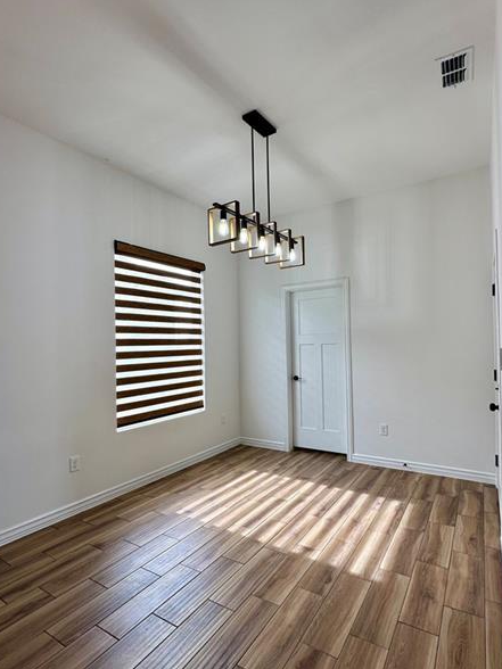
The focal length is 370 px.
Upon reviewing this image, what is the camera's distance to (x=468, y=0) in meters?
1.71

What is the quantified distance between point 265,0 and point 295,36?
26 centimetres

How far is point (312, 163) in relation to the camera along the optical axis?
3.26 meters

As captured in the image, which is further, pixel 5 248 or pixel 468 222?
pixel 468 222

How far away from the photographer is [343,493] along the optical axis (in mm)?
3149

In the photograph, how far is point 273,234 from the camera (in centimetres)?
285

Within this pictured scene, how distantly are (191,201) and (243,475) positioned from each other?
9.85 ft

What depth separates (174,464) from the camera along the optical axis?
3.86 m

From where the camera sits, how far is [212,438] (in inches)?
172

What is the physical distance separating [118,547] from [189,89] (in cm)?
300

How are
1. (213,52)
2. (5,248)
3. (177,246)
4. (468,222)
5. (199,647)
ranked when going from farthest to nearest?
(177,246), (468,222), (5,248), (213,52), (199,647)

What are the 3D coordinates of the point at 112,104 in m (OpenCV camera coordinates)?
(-0.92, -1.54, 2.56)

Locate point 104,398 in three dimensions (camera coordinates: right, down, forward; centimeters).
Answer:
(-126, 56, 326)

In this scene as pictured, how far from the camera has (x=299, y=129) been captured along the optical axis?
276 cm

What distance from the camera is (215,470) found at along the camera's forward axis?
388cm

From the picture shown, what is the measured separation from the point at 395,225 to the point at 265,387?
2417mm

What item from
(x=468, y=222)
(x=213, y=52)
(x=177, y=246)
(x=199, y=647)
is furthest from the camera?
(x=177, y=246)

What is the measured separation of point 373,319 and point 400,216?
1093 mm

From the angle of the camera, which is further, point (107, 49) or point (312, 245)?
point (312, 245)

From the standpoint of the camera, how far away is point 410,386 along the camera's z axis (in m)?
3.62

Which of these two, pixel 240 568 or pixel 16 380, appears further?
pixel 16 380

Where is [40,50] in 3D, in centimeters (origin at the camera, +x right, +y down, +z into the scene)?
(-114, -155, 213)

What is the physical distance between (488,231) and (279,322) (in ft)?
7.84
